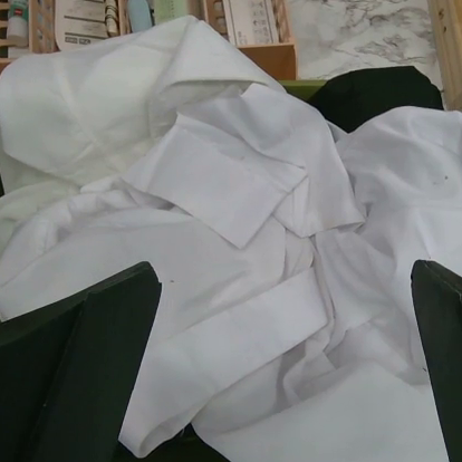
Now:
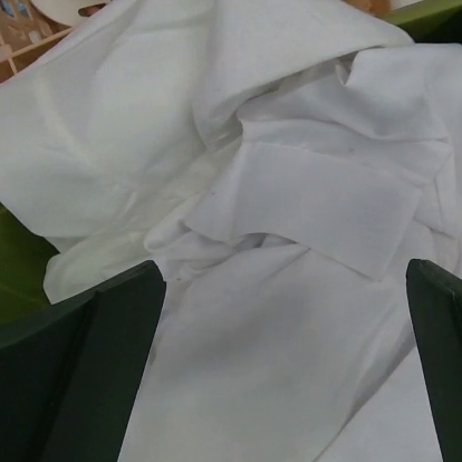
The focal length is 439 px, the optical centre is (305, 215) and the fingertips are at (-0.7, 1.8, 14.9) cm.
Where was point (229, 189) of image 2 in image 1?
[156, 154]
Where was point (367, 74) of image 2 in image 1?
[257, 98]
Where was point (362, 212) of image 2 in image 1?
[239, 200]
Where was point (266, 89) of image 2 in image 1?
[197, 99]
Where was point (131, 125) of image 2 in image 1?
[109, 92]
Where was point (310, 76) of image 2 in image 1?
[225, 95]
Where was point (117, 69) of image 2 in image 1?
[115, 59]
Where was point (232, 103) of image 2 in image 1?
[176, 96]
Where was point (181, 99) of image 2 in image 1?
[145, 87]
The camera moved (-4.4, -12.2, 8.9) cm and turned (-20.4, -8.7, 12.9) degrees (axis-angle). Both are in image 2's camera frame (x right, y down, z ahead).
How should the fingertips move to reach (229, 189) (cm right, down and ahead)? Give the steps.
Match in image 1: (156, 154)
Lens distortion: small
Without the rotation = (156, 154) rotated by (20.4, 8.7, -12.9) degrees = (187, 18)
Disparity in y = 18 - 189 = -171 px
Pixels from centre = 18 - 215 = -197 px
Depth = (focal length × move down - pixels from centre × move ahead) / disparity = (439 × (-12.2) - (-197) × 8.9) / (-171) = (-5355.8 - (-1753.3)) / (-171) = -3602.5 / (-171) = 21.1 cm
Right of the camera = (x - centre x) × depth / focal length = (229 - 305) × 21.1 / 439 = -3.7 cm
Down from the camera = (y - centre y) × depth / focal length = (189 - 215) × 21.1 / 439 = -1.2 cm
From the fingertips = (right, down, depth) - fingertips = (-3.7, -1.2, 21.1) - (-0.7, 1.8, 14.9) = (-3.0, -3.0, 6.2) cm
Between the fingers? no
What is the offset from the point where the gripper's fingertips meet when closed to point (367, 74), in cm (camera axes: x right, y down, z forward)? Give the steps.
Match in image 1: (257, 98)
Lens distortion: small
Without the rotation = (257, 98) rotated by (20.4, 8.7, -12.9) degrees = (273, -83)
Disparity in y = -83 - 74 = -157 px
Pixels from centre = -83 - 215 = -298 px
Depth = (focal length × move down - pixels from centre × move ahead) / disparity = (439 × (-12.2) - (-298) × 8.9) / (-157) = (-5355.8 - (-2652.2)) / (-157) = -2703.6 / (-157) = 17.2 cm
Right of the camera = (x - centre x) × depth / focal length = (367 - 305) × 17.2 / 439 = 2.4 cm
Down from the camera = (y - centre y) × depth / focal length = (74 - 215) × 17.2 / 439 = -5.5 cm
From the fingertips = (right, down, depth) - fingertips = (2.4, -5.5, 17.2) - (-0.7, 1.8, 14.9) = (3.1, -7.3, 2.3) cm
Between the fingers? no
